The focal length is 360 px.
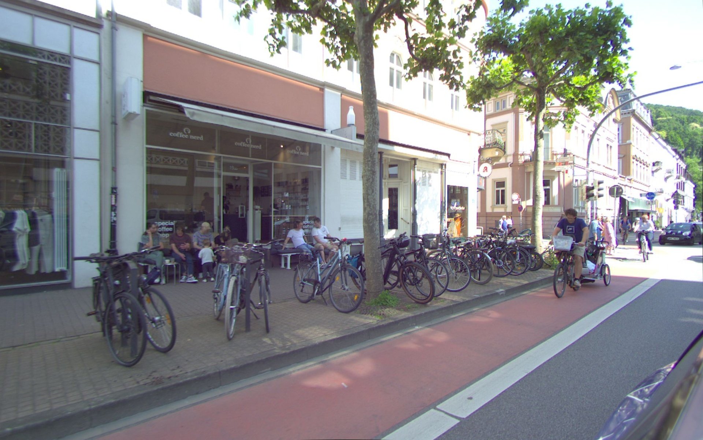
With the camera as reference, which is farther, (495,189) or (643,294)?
(495,189)

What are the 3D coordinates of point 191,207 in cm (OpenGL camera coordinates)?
(-611, 32, -1428)

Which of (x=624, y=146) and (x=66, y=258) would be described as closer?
(x=66, y=258)

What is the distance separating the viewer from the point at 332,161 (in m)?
12.1

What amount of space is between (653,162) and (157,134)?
66.1 meters

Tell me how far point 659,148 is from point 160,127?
73241mm

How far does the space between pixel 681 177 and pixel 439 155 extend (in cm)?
8729

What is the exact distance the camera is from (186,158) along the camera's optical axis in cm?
1418

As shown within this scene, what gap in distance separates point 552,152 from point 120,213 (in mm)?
31177

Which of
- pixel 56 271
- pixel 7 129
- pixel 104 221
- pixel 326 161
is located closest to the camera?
pixel 56 271

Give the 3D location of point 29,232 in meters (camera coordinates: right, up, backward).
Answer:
(-6.14, -0.32, -7.03)

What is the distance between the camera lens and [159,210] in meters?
13.3

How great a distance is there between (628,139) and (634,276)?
46.7 meters

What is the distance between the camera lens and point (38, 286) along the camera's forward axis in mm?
6930

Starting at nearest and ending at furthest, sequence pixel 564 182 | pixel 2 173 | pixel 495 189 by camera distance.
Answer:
pixel 2 173 → pixel 564 182 → pixel 495 189

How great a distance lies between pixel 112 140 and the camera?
7.73m

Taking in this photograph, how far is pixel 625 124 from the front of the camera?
1810 inches

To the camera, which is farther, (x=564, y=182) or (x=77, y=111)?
(x=564, y=182)

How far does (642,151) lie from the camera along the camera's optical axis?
49311mm

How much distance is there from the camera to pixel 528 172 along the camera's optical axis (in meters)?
29.6

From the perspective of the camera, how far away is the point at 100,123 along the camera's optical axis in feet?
24.8

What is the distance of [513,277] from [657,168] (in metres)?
64.7

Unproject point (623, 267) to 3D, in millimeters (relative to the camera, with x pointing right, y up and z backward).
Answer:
(8715, -1564, -11445)
